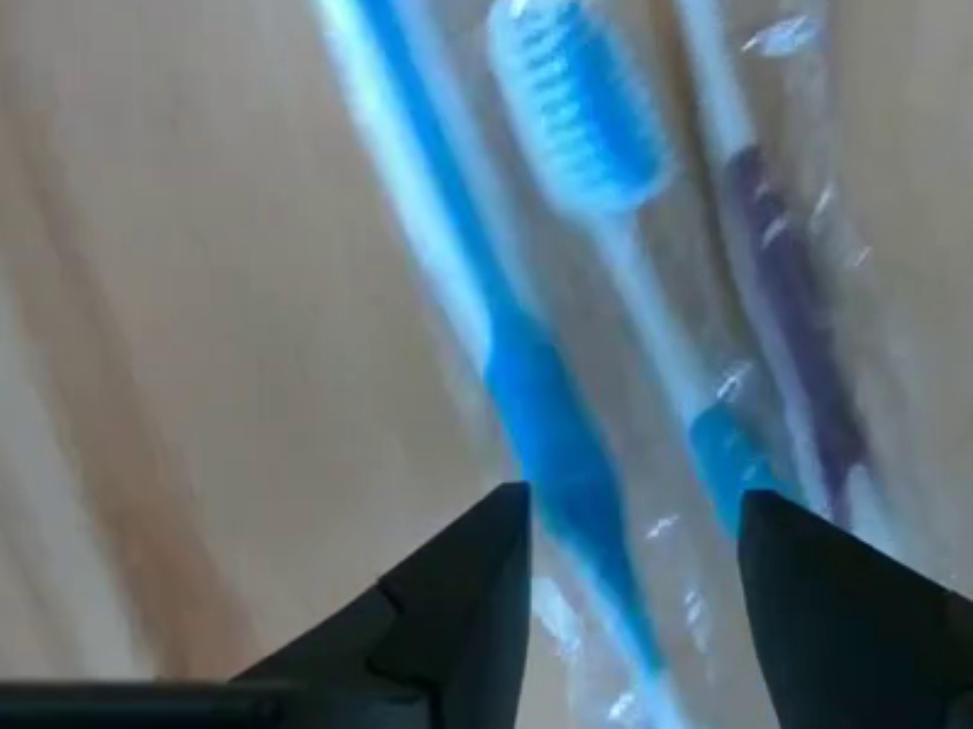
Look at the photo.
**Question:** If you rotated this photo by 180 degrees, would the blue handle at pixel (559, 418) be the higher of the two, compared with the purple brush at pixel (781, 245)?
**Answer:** yes

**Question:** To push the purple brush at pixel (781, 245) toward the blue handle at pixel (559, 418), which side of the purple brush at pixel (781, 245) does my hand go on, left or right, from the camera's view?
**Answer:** right

